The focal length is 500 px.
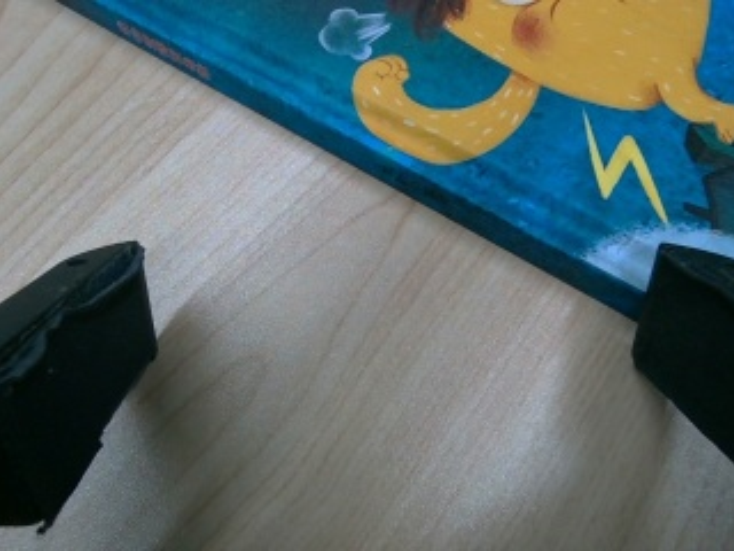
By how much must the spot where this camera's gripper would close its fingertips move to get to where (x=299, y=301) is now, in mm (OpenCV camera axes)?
(-21, 3, -13)

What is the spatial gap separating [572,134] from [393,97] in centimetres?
3.6

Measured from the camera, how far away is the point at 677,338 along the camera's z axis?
7.7cm

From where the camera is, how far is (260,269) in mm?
101

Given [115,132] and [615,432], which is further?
[115,132]

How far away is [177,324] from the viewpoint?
0.10 metres

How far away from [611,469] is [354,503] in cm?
4.6

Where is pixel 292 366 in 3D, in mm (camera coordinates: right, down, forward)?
(-14, 17, 94)

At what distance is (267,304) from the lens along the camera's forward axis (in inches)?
3.88

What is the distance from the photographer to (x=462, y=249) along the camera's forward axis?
0.342 feet

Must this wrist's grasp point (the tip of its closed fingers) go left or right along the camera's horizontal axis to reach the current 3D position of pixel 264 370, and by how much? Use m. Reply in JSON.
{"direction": "left", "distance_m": 0.027}

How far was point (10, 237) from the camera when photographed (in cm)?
10.3

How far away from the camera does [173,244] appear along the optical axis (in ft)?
0.34

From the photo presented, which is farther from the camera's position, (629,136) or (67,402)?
(629,136)

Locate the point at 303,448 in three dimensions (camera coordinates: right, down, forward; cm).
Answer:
(-1.1, 3.1, 8.8)

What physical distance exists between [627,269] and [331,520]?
0.07 m

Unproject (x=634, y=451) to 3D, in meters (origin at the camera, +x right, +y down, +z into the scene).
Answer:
(0.048, 0.031, 0.089)

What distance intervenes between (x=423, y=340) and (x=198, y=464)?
46 mm

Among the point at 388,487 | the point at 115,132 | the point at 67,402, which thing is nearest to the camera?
the point at 67,402

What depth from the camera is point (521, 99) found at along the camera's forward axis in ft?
0.33

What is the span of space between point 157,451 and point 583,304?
0.280 ft

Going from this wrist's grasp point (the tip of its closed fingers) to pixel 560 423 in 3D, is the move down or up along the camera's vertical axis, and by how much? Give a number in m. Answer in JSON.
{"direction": "down", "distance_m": 0.025}

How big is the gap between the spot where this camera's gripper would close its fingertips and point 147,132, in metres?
0.07

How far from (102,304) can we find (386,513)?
57mm

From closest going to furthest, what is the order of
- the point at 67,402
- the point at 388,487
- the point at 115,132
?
the point at 67,402, the point at 388,487, the point at 115,132

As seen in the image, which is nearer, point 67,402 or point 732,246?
point 67,402

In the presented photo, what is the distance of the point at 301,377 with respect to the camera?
0.305 feet
